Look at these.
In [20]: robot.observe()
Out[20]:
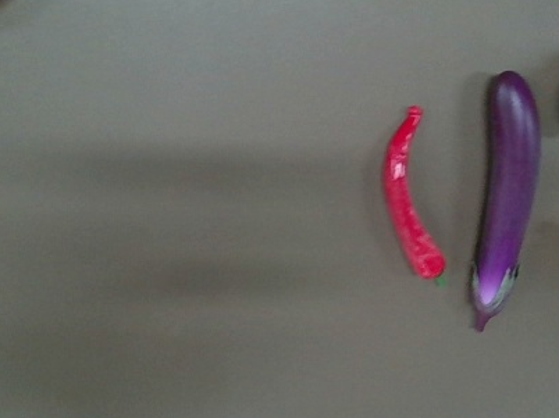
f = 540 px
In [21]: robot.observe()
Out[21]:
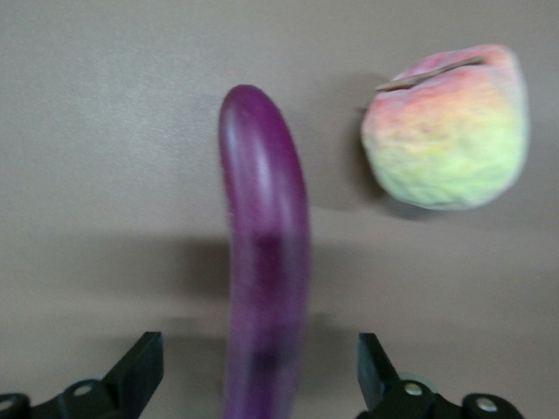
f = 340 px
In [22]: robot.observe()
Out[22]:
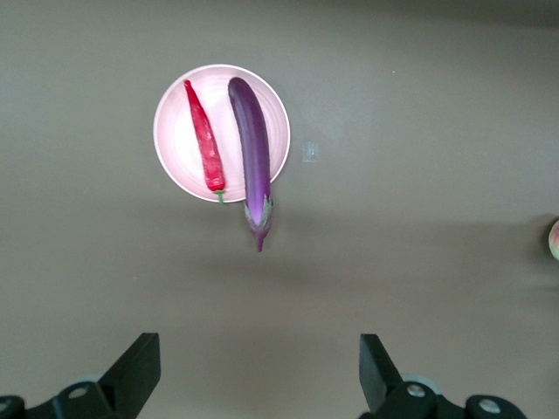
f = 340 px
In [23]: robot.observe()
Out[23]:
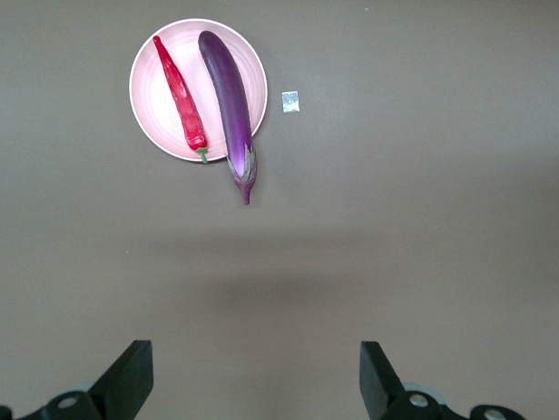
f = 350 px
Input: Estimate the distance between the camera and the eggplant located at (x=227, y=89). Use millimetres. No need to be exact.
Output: About 469mm.
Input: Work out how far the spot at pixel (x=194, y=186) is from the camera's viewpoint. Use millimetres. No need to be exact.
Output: I'd say 548mm.
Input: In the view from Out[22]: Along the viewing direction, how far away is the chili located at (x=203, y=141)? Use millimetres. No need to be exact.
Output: It's about 490mm away.
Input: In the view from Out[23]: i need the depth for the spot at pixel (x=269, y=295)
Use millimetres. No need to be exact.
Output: Close to 574mm.
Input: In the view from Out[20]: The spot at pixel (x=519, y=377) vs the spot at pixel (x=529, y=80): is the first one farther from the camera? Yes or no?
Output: Yes
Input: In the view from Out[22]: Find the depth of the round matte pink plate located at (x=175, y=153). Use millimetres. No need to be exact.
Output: The round matte pink plate located at (x=175, y=153) sits about 507mm away.
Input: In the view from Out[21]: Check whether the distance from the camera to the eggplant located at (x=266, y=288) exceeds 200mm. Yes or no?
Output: No
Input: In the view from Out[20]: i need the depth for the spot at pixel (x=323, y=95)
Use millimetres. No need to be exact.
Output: Maybe 461mm.
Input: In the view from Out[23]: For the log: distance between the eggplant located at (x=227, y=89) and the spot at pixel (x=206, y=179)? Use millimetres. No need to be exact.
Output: I get 143mm.
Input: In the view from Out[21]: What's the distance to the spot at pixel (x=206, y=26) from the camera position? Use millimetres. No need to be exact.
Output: Looks like 174mm.
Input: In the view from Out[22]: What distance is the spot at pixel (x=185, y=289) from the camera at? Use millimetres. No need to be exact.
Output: 554mm from the camera.
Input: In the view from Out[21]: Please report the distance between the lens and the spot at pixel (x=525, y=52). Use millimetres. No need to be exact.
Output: Approximately 213mm.
